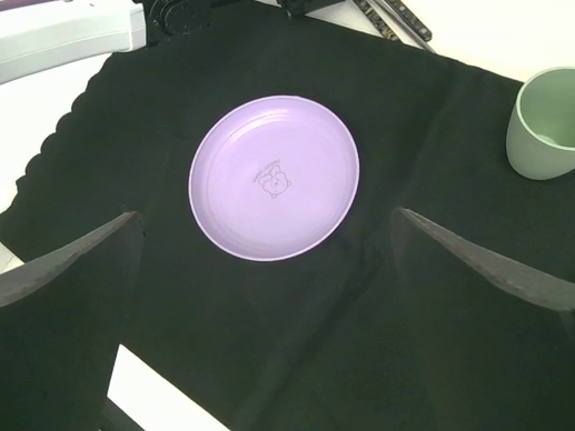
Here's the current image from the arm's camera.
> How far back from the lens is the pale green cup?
about 15.9in
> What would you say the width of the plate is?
about 7.8in
